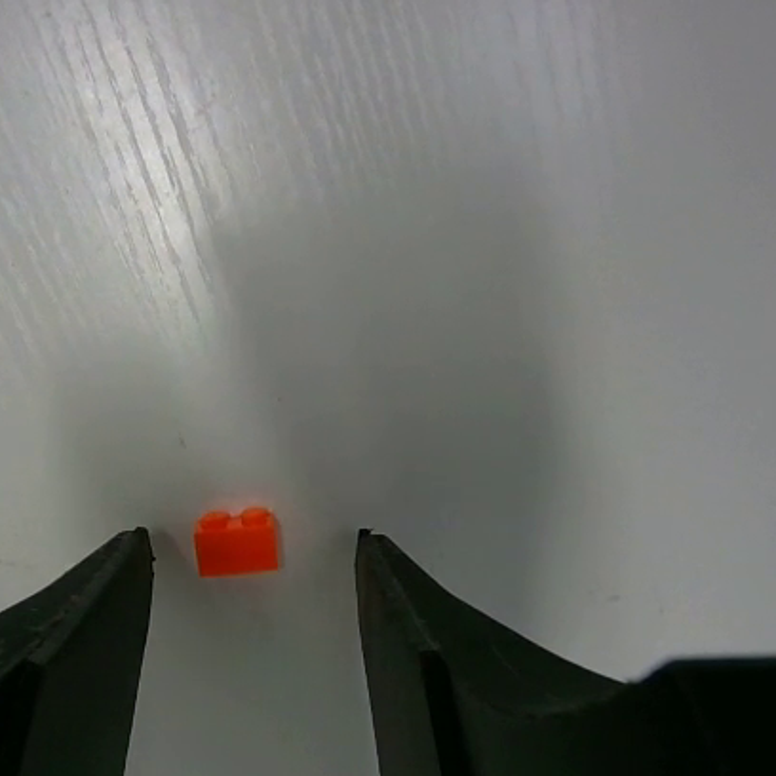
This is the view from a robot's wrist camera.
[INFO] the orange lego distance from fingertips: 5 mm
